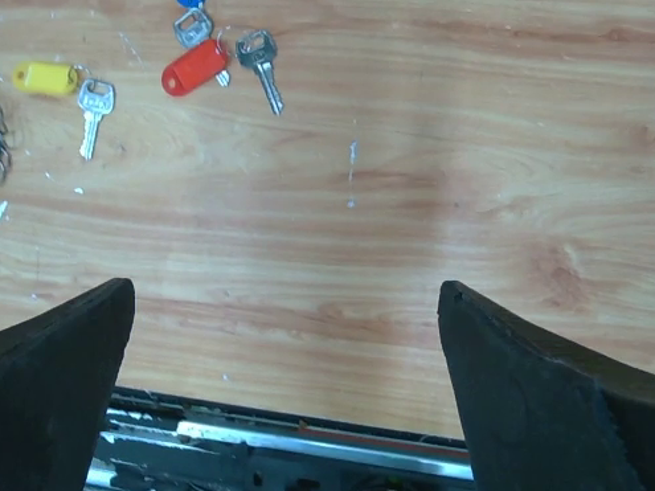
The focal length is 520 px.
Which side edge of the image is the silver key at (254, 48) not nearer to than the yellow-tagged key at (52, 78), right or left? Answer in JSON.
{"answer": "left"}
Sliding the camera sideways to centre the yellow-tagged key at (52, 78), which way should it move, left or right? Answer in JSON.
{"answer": "left"}
